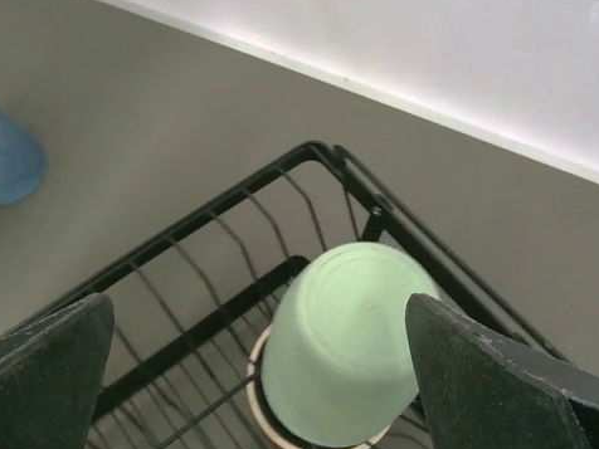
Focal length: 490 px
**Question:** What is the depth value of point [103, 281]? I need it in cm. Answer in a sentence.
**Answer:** Point [103, 281] is at a depth of 24 centimetres.

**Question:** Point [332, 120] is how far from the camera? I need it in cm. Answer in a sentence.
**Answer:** From the viewpoint of this photo, point [332, 120] is 59 centimetres away.

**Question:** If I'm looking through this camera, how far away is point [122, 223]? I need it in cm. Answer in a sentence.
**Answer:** The camera is separated from point [122, 223] by 52 centimetres.

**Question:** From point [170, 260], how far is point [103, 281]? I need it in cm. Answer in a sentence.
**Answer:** Measured in 3D, the distance from point [170, 260] to point [103, 281] is 26 centimetres.

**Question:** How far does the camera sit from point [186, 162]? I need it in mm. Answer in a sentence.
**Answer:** Point [186, 162] lies at roughly 556 millimetres from the camera.

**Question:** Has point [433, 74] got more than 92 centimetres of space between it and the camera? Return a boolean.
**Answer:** False

